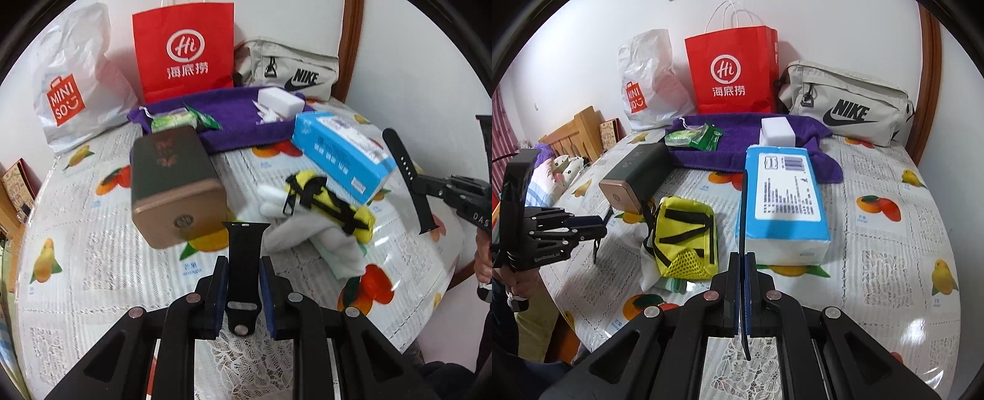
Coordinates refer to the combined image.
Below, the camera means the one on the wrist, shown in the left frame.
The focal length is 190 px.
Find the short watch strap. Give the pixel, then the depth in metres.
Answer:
(244, 261), 0.118 metres

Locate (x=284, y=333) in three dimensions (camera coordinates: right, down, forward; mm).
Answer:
(16, 47, 62)

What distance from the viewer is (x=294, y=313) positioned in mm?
68

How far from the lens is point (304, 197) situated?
0.166 metres

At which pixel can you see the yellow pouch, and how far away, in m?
(328, 202), 0.159 m

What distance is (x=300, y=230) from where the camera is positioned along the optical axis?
16.1 centimetres

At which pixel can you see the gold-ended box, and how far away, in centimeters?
(175, 184), 14.2 centimeters

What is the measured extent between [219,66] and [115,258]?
1.465ft

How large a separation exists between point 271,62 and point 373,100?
0.449 metres

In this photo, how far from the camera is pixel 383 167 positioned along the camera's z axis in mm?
191

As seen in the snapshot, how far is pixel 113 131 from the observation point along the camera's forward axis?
0.323 metres

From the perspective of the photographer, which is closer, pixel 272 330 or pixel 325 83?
pixel 272 330

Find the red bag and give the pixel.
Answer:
(184, 49)

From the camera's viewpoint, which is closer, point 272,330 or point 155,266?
point 272,330

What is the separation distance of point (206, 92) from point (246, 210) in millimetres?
323

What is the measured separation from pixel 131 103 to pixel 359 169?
0.476 meters

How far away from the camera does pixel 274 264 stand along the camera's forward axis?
172 millimetres

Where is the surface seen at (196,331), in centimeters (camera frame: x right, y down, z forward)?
(-1.8, 4.5, 6.2)

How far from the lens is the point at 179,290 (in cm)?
15.1

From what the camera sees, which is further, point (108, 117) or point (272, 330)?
point (108, 117)

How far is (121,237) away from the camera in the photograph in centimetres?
17.8
